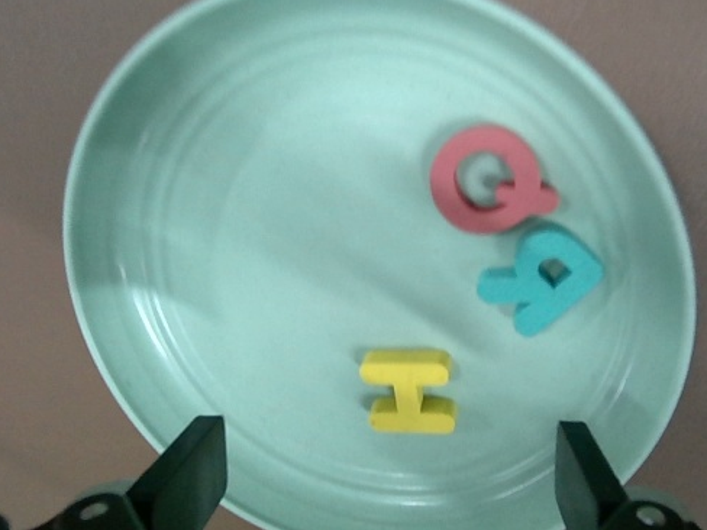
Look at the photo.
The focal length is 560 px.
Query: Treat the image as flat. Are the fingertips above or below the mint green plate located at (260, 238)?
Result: Below.
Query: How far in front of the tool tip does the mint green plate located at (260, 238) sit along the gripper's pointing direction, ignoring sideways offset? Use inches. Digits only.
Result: 1.5
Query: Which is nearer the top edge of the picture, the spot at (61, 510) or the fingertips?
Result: The fingertips.
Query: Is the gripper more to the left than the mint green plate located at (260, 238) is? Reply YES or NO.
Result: NO.
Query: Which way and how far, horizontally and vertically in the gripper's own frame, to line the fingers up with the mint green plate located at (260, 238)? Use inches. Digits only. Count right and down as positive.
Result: [-1.9, -2.3]
